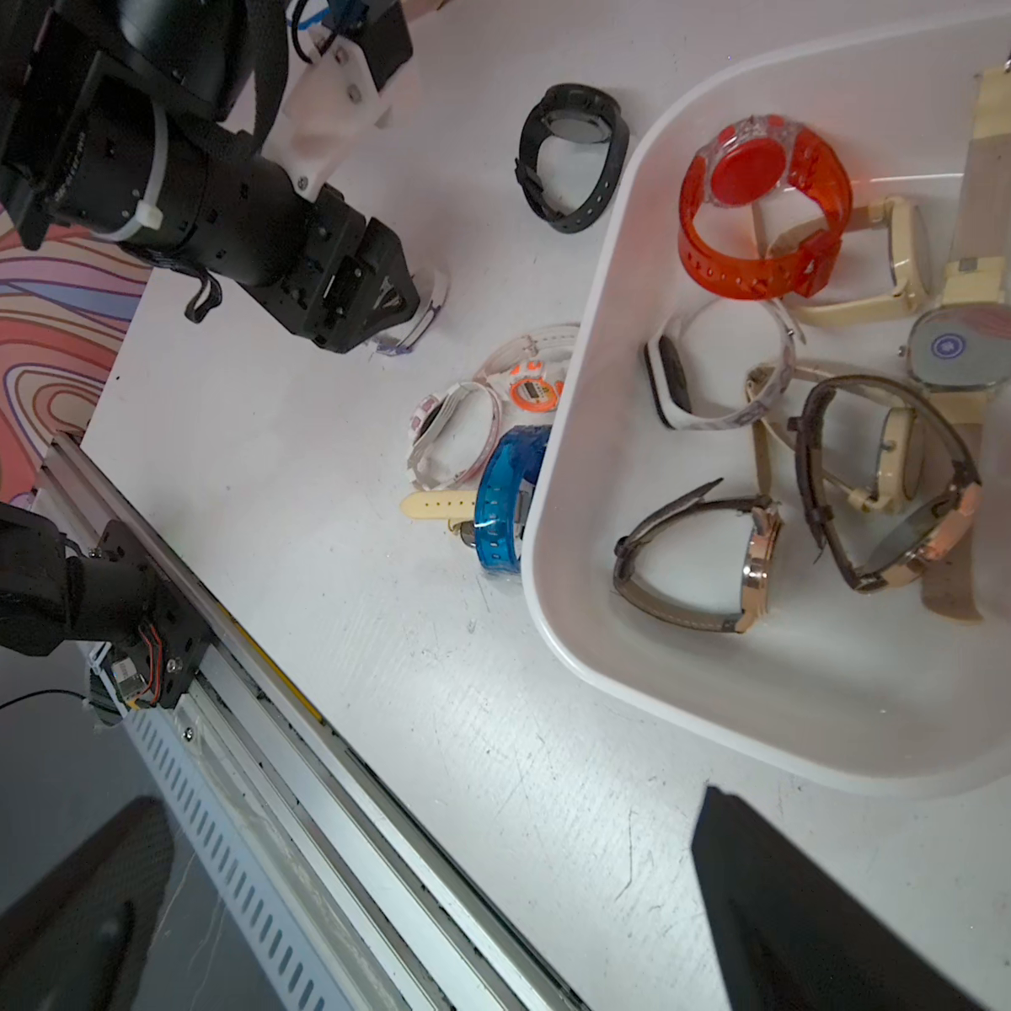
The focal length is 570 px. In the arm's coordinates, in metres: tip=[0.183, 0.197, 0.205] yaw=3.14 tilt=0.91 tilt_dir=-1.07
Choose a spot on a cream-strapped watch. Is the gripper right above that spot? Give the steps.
Cream-strapped watch: pixel (896, 216)
Where the gripper would land: (676, 747)
Gap right in the picture ≈ 0.113 m
Gap up in the picture ≈ 0.192 m
Picture right, in the arm's axes = (cos(yaw), sin(yaw)) = (cos(3.14), sin(3.14)) = (-1.000, 0.002)
Picture up, in the arm's axes = (-sin(yaw), cos(yaw)) = (-0.002, -1.000)
Move = gap right × picture right + gap up × picture up = 0.113 × (-1.000, 0.002) + 0.192 × (-0.002, -1.000) = (-0.113, -0.192) m
New position = tip + move = (0.183, 0.197) + (-0.113, -0.192) = (0.070, 0.005) m
Length of the move = √((-0.113)² + (-0.192)²) = 0.223 m
Lined up (within 0.02 m)? 0.223 ≥ 0.02, so no
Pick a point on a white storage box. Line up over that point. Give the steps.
White storage box: pixel (885, 700)
Where the gripper would land: (676, 747)
Gap right in the picture ≈ 0.079 m
Gap up in the picture ≈ 0.019 m
Picture right, in the arm's axes = (cos(yaw), sin(yaw)) = (cos(3.14), sin(3.14)) = (-1.000, 0.002)
Picture up, in the arm's axes = (-sin(yaw), cos(yaw)) = (-0.002, -1.000)
Move = gap right × picture right + gap up × picture up = 0.079 × (-1.000, 0.002) + 0.019 × (-0.002, -1.000) = (-0.079, -0.019) m
New position = tip + move = (0.183, 0.197) + (-0.079, -0.019) = (0.104, 0.178) m
Length of the move = √((-0.079)² + (-0.019)²) = 0.081 m
Lined up before moving (within 0.02 m)? 0.081 ≥ 0.02, so no
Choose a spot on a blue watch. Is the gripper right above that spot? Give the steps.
Blue watch: pixel (520, 451)
Where the gripper would land: (676, 747)
Gap right in the picture ≈ -0.046 m
Gap up in the picture ≈ 0.125 m
Picture right, in the arm's axes = (cos(yaw), sin(yaw)) = (cos(3.14), sin(3.14)) = (-1.000, 0.002)
Picture up, in the arm's axes = (-sin(yaw), cos(yaw)) = (-0.002, -1.000)
Move = gap right × picture right + gap up × picture up = -0.046 × (-1.000, 0.002) + 0.125 × (-0.002, -1.000) = (0.046, -0.125) m
New position = tip + move = (0.183, 0.197) + (0.046, -0.125) = (0.229, 0.072) m
Length of the move = √(0.046² + (-0.125)²) = 0.133 m
Lined up (within 0.02 m)? 0.133 ≥ 0.02, so no
